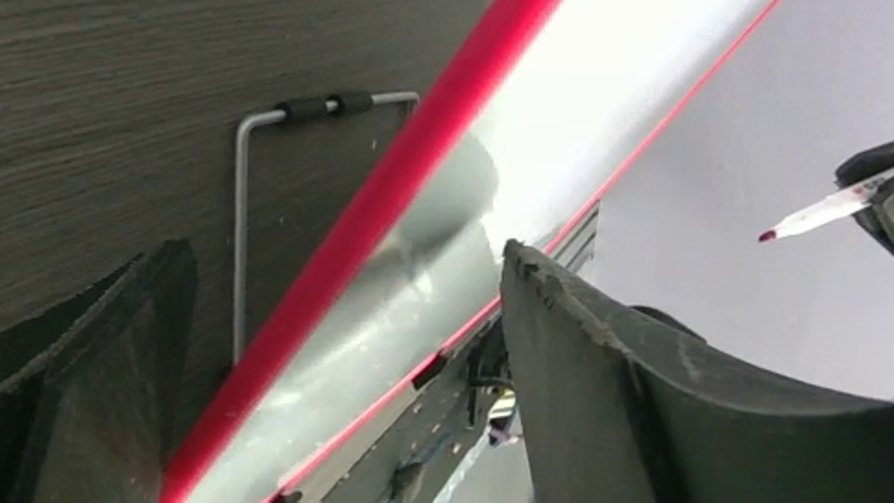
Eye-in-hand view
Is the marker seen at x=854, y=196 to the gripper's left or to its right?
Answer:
Right, judging by the image.
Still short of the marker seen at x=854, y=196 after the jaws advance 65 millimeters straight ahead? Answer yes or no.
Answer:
Yes
